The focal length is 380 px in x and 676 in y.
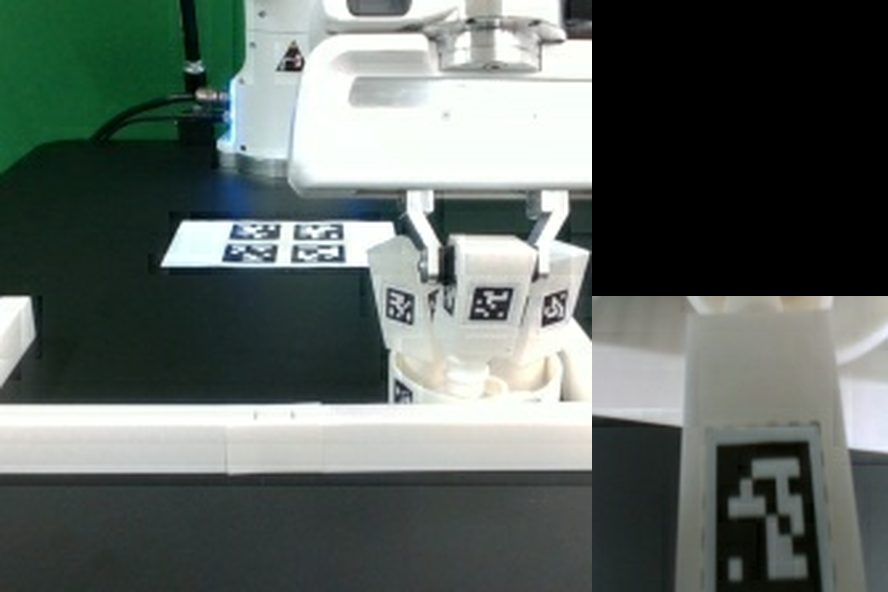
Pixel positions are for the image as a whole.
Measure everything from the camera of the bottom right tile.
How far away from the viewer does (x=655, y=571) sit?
0.247 metres

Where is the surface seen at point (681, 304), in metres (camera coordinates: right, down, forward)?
(-0.023, -0.031, 0.147)

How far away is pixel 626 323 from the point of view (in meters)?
0.141

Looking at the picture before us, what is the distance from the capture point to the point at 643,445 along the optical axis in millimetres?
198

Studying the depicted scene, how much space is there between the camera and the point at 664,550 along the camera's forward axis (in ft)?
0.776

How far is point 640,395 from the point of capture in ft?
0.470

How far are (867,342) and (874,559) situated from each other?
126 mm

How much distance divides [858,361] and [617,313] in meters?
0.091

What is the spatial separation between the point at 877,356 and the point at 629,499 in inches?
5.61

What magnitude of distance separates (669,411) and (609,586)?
139 mm

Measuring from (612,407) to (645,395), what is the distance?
0.55 inches

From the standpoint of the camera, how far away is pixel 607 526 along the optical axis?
9.00 inches

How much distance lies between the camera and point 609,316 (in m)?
0.142

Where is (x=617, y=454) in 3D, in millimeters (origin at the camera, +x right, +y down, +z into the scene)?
(-66, 3, 202)

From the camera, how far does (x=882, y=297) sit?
0.125 meters

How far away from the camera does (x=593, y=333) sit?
13.8 centimetres

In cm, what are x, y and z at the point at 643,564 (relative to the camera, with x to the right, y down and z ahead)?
(-6.2, 4.4, 24.4)

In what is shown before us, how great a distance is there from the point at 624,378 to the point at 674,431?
0.054 metres
